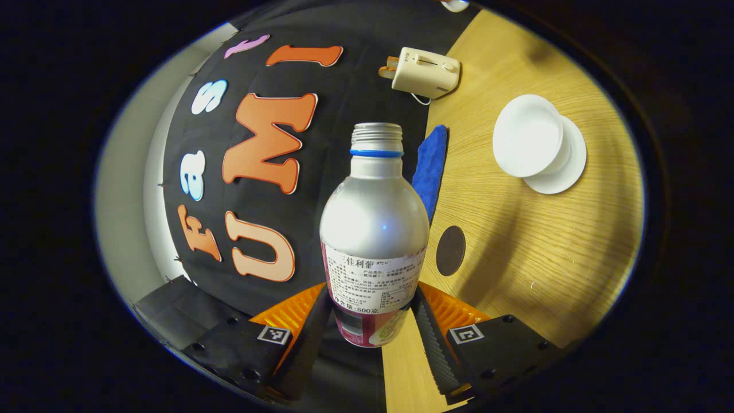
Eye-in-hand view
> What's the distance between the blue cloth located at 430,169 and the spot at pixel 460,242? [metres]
0.211 m
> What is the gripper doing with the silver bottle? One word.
Holding
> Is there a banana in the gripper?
No, there is no banana in the gripper.
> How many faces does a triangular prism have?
Five faces
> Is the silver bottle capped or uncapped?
The silver bottle is uncapped.
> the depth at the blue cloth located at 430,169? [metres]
0.390 m
